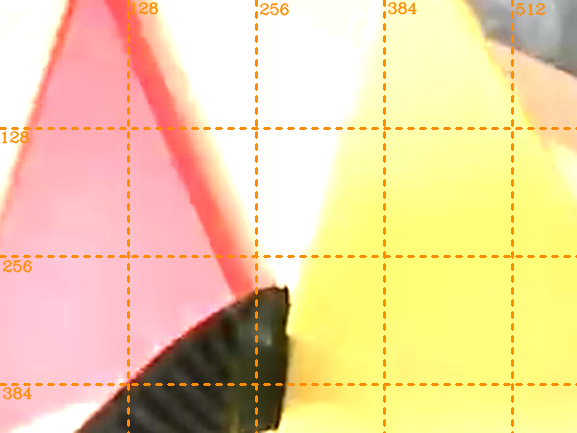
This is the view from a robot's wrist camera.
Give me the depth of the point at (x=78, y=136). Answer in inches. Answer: 6.6 in
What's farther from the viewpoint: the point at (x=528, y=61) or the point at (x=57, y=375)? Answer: The point at (x=57, y=375)
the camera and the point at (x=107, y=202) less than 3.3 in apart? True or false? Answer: False
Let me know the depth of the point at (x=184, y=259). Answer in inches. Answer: 6.7 in
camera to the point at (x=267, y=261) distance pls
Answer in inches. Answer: 6.9 in
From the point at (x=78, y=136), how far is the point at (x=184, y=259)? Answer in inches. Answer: 1.1 in
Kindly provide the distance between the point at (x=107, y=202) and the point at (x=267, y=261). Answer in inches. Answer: 1.2 in
